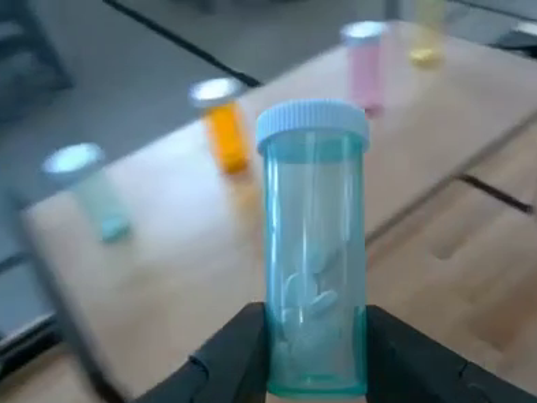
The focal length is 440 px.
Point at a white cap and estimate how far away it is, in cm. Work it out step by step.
Location: (306, 114)
Edges: (255, 127), (367, 124)
Size in the image = √((367 - 255)² + (127 - 124)²) = 112 px
Real size ≈ 2.6 cm
Distance = focal length · real size / size in the image = 440 · 2.6 / 112 = 10.2 cm
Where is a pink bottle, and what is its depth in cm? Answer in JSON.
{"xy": [361, 33], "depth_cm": 30.8}
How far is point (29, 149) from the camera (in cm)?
234.4
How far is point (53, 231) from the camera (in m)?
0.31
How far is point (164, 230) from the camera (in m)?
0.29
